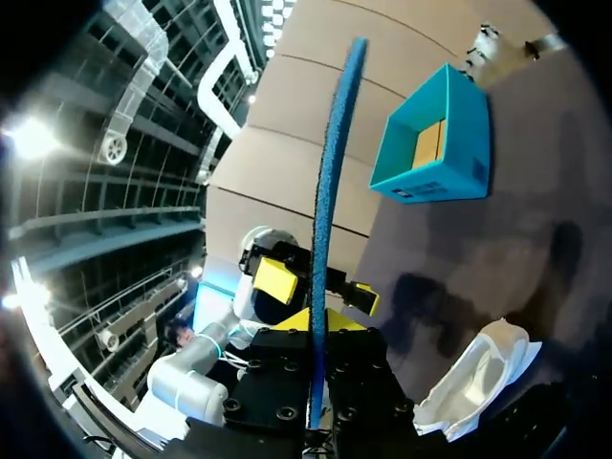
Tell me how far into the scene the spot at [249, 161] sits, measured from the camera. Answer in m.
Roughly 1.569 metres.
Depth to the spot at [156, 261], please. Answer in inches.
I'd estimate 181.1 inches.
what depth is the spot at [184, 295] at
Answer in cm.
Looks like 571.4 centimetres.
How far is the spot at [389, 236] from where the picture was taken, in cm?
The camera is 68.9 centimetres from the spot at [389, 236].
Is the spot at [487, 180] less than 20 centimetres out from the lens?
no
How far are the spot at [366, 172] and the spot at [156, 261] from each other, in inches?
Around 245.5 inches.
